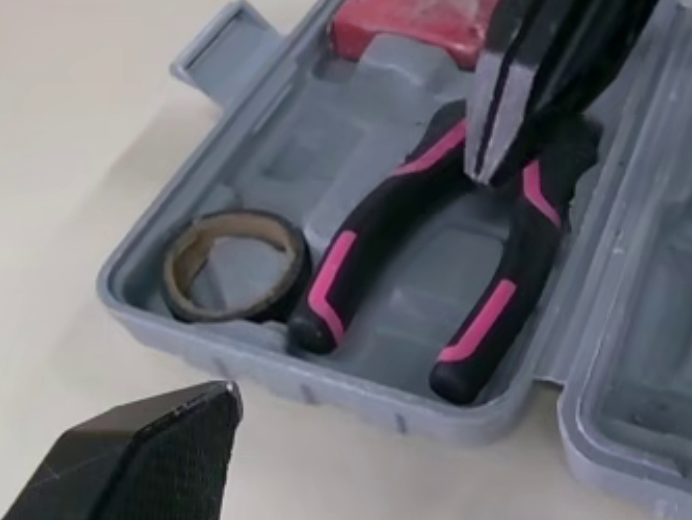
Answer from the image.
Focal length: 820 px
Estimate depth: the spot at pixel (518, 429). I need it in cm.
about 19.9 cm
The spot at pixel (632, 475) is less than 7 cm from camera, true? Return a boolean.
false
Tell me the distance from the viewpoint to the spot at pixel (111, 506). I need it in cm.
about 6.8 cm
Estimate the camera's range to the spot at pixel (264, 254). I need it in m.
about 0.239 m
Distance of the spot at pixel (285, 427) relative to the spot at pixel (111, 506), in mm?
about 143 mm
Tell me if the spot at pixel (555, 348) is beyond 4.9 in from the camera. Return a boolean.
true
